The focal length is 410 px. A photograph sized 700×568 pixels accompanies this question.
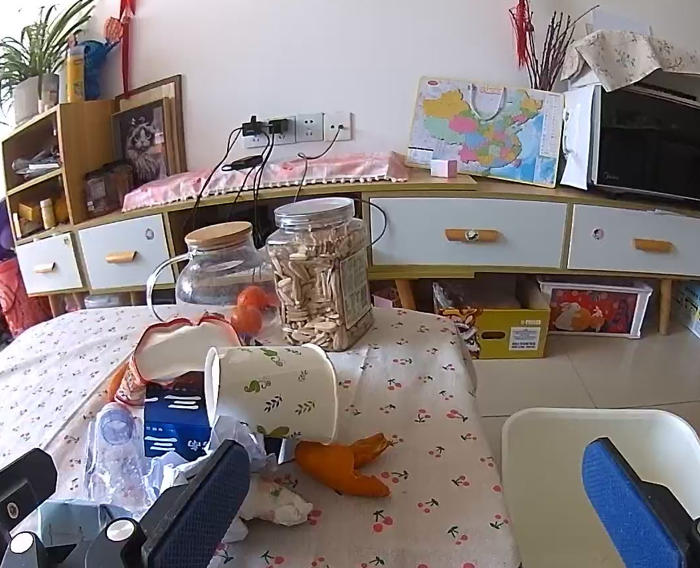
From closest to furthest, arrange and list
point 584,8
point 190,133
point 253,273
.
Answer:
point 253,273 < point 584,8 < point 190,133

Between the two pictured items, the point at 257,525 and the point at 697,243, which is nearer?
the point at 257,525

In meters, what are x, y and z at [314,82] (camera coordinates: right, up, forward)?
(-0.125, 0.603, 1.123)

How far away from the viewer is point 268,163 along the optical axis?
3.376ft

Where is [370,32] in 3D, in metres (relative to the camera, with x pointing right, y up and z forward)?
(0.027, 0.740, 1.041)

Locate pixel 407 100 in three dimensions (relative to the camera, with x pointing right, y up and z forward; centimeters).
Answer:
(14.7, 53.6, 109.9)

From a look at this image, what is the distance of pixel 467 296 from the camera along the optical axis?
1039 mm

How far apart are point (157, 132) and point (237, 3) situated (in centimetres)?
49.2

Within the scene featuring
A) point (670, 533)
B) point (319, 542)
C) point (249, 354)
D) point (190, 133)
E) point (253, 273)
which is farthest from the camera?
point (190, 133)

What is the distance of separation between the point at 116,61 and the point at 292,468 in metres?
1.515

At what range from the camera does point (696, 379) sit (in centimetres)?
73.4

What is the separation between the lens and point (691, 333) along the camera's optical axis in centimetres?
93.3

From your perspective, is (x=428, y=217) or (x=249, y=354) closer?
(x=249, y=354)

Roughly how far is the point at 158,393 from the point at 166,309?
0.337 metres

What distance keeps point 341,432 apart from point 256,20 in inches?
49.14

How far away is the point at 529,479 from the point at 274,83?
3.958 ft

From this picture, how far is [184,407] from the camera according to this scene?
265mm

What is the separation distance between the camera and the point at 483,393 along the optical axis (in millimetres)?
822

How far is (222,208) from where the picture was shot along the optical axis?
3.486ft

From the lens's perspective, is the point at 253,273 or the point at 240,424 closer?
the point at 240,424

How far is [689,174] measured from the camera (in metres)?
0.719

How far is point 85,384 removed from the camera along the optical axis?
40.0 cm

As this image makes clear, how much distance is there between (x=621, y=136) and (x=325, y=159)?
72.5cm
